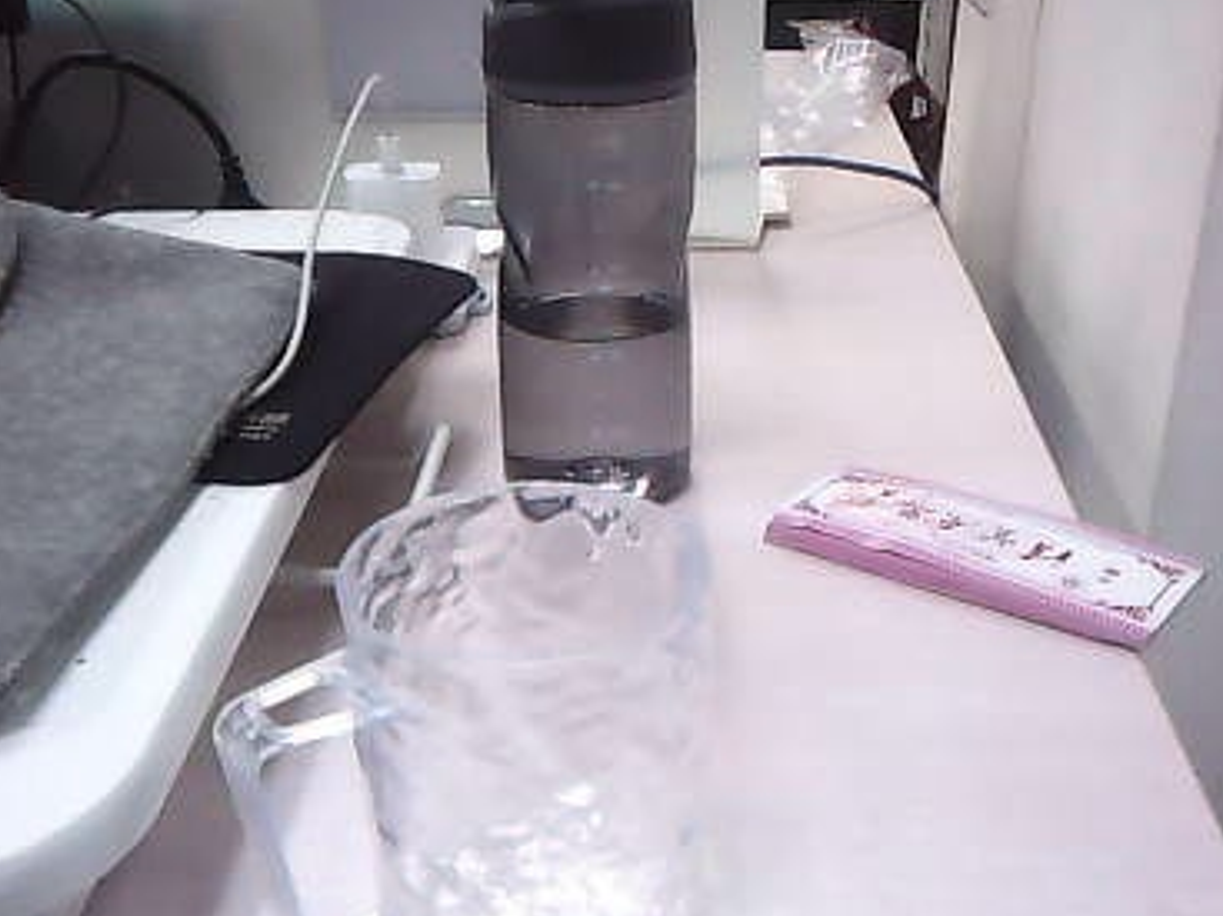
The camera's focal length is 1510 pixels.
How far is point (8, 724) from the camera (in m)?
0.33
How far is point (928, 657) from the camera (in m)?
0.46
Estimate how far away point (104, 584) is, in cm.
37.7
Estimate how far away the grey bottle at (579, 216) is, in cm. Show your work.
Physical size ≈ 6.4 cm
Edge pixels: (496, 213), (686, 221)
Size in pixels = √((686 - 496)² + (221 - 213)²) = 190 px
Distance = focal length × physical size / size in pixels = 1510 × 6.4 / 190 = 50.9 cm
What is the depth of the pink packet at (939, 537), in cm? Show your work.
Physical size ≈ 13.2 cm
Edge pixels: (797, 495), (1177, 609)
Size in pixels = √((1177 - 797)² + (609 - 495)²) = 397 px
Distance = focal length × physical size / size in pixels = 1510 × 13.2 / 397 = 50.2 cm
